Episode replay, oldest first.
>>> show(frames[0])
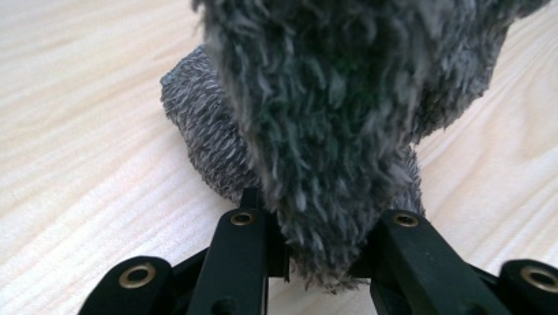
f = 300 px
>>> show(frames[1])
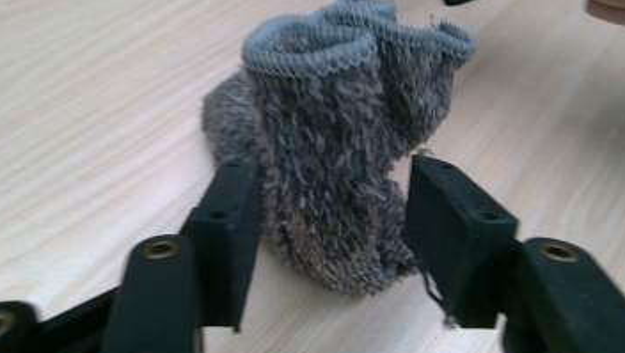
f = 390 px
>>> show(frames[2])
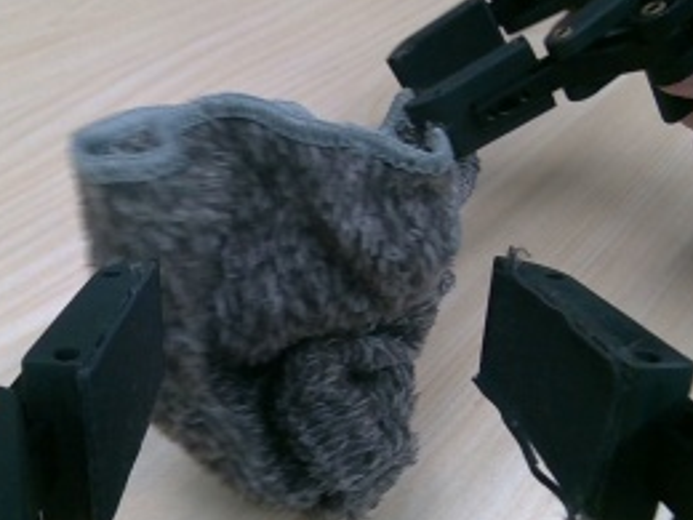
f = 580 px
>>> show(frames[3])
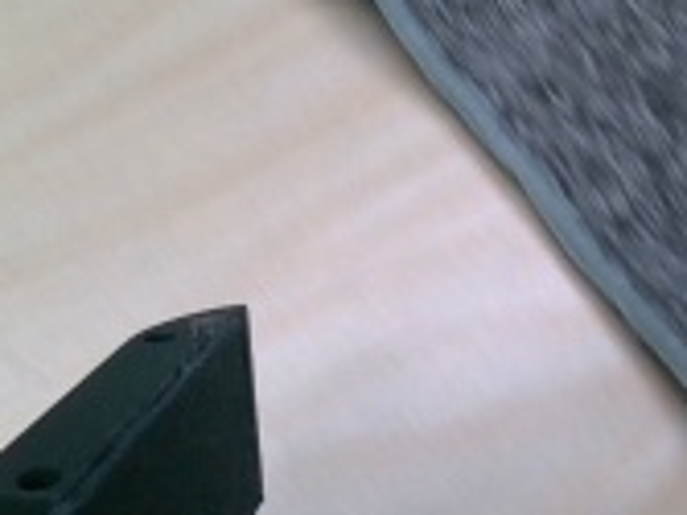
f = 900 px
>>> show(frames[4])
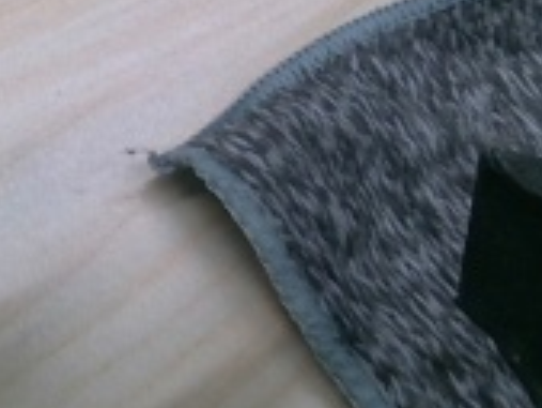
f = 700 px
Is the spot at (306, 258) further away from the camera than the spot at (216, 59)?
no

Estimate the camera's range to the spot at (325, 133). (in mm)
135 mm

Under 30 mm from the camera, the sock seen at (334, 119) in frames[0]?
no

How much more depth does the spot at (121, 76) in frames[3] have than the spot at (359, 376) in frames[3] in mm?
47 mm

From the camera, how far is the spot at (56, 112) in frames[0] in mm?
174 mm

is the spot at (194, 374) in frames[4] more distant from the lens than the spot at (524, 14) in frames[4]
no

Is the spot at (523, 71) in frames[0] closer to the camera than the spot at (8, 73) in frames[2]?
yes

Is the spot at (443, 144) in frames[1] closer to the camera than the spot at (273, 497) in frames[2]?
no

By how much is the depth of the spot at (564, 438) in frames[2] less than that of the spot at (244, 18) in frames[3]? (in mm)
119 mm

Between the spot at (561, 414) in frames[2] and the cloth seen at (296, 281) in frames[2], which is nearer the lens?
the spot at (561, 414) in frames[2]

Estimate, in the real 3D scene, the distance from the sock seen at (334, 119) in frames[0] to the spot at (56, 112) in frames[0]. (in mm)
186 mm

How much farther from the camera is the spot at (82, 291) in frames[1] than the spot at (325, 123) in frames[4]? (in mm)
24 mm

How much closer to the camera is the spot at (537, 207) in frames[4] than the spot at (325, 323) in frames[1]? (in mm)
79 mm

